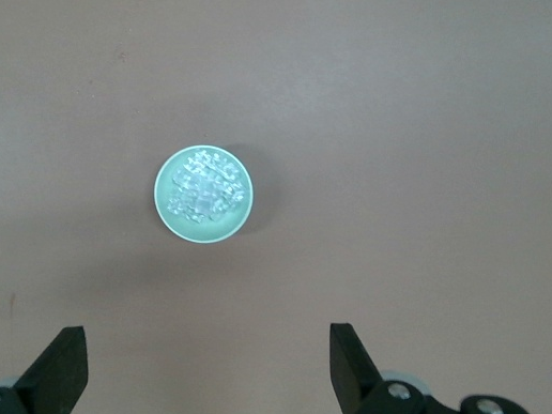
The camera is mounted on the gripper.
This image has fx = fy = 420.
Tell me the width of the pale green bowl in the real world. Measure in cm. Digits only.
13.6
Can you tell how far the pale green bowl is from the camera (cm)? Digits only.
58.9
